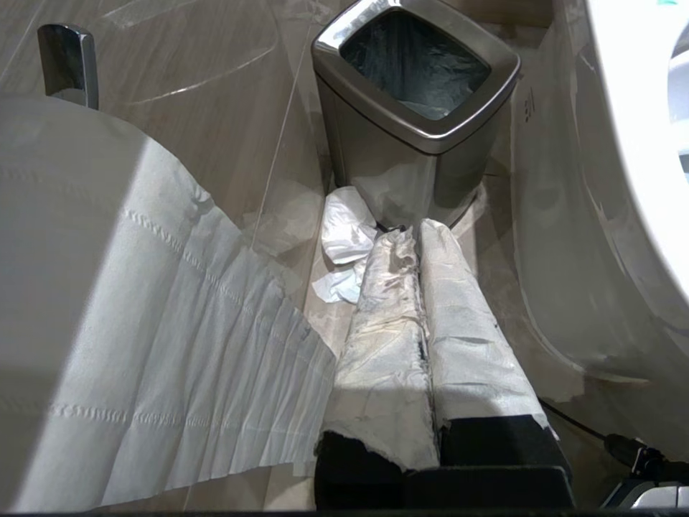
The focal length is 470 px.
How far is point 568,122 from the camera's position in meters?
0.457

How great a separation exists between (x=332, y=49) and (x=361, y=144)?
0.383 feet

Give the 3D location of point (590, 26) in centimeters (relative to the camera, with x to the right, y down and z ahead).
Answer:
(21.4, -20.3, 39.7)

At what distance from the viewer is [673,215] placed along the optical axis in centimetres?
31.3

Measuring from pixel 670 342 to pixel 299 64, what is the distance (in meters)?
0.485

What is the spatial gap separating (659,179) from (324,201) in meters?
0.526

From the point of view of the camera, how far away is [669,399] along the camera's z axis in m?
0.648

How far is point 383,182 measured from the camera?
64.1 cm

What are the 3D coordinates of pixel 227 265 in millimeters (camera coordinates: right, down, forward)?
(-44, 3, 178)

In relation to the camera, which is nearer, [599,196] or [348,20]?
[599,196]

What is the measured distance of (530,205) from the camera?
27.59 inches

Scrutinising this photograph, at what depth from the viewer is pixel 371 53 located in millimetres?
624

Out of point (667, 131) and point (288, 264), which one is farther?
point (288, 264)

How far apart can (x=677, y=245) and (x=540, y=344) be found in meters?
0.426

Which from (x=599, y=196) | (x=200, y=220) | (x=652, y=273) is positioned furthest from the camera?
(x=599, y=196)

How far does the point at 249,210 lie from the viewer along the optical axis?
439 millimetres

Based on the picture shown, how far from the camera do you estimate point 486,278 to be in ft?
2.444

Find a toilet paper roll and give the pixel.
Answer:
[52,288]
